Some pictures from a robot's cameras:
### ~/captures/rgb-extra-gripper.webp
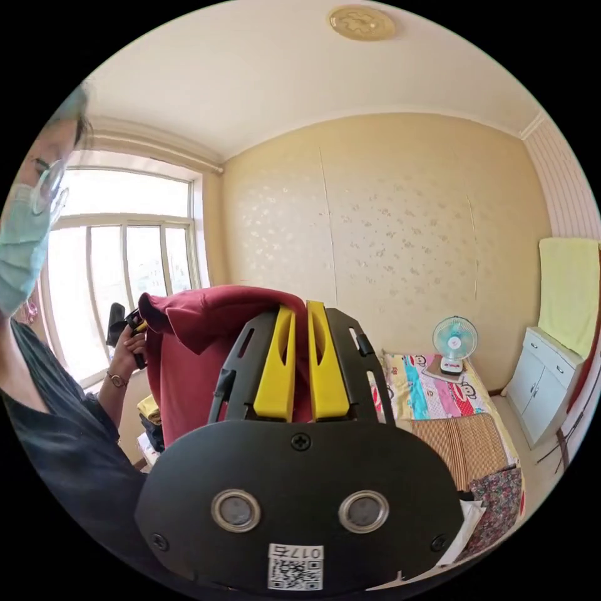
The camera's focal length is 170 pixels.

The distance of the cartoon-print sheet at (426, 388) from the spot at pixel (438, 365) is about 1.3 feet.
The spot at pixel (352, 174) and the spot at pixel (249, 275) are 5.2 feet apart.
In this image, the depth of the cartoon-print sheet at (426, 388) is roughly 4.0 feet.
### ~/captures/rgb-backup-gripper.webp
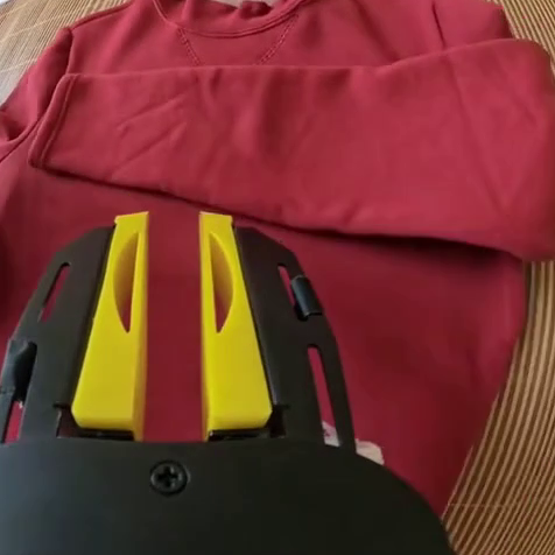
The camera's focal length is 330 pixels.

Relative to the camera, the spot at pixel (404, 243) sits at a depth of 0.8 feet.
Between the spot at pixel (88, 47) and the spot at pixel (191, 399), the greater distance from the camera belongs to the spot at pixel (88, 47).
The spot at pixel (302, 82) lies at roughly 0.9 feet from the camera.
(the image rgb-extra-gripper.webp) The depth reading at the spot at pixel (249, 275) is 6.8 feet.
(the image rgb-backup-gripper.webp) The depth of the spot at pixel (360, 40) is 0.9 feet.
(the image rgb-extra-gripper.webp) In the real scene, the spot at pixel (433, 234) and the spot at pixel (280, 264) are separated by 5.2 feet, point to point.
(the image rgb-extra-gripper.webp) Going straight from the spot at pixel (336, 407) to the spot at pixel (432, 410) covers 5.1 feet.
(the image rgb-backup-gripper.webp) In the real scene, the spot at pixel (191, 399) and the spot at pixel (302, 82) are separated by 0.9 feet, point to point.
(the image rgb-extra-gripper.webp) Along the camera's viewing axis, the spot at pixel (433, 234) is 4.1 feet out.
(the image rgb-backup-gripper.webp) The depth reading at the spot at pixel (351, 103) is 0.9 feet.
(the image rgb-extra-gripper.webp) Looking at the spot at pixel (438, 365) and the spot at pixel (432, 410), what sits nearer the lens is the spot at pixel (432, 410).
